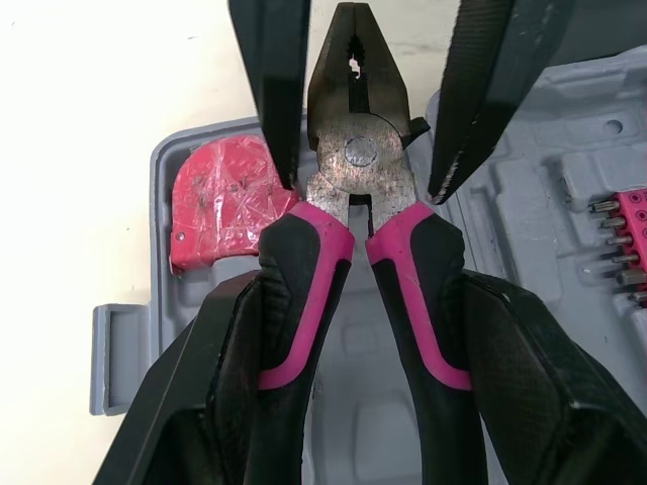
Point [238, 267] appears at a camera distance of 16.7 centimetres.
In this image, point [112, 117] is behind point [156, 217] by roughly 4.1 centimetres.
The depth of point [525, 125] is 18.6 centimetres.
Point [621, 182] is at a depth of 16.3 centimetres.
The straight-line distance between point [525, 125] and point [112, 117] is 21.4 centimetres.
